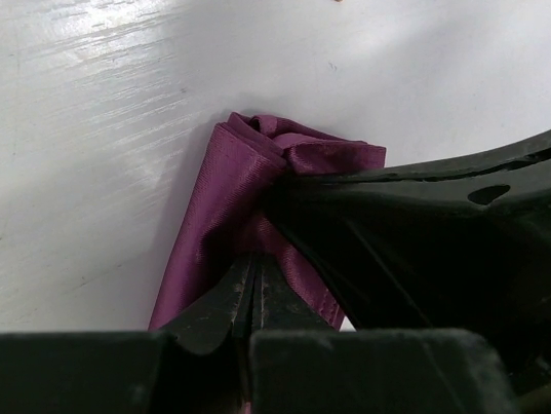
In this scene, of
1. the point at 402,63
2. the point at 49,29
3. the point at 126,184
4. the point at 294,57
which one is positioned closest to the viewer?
the point at 49,29

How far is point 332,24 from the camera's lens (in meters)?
0.154

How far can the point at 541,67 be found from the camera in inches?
9.73

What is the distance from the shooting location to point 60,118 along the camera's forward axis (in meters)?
0.113

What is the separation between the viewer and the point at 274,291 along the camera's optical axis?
101mm

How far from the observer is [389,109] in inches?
7.25

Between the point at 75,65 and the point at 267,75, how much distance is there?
0.063 m

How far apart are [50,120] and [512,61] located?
23.7 cm

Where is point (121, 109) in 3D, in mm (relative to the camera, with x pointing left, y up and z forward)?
(46, 29, 121)

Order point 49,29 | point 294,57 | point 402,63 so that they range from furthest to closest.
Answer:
point 402,63 → point 294,57 → point 49,29

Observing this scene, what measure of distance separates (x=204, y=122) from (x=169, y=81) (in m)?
0.018

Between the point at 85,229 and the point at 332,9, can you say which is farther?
the point at 332,9

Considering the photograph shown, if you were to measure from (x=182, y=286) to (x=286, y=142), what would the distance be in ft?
0.194

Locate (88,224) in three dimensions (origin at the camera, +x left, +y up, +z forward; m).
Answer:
(0.058, -0.005, 0.125)

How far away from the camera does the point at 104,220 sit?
0.127 metres

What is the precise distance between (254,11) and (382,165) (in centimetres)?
8.0

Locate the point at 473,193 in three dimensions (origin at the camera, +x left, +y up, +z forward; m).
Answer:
(-0.046, 0.003, 0.093)

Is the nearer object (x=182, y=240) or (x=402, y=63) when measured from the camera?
(x=182, y=240)

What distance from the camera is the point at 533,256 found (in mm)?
81

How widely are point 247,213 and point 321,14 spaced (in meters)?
0.080

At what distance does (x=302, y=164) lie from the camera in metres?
0.136

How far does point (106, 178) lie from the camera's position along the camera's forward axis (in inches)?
4.87

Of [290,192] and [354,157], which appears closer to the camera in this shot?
[290,192]
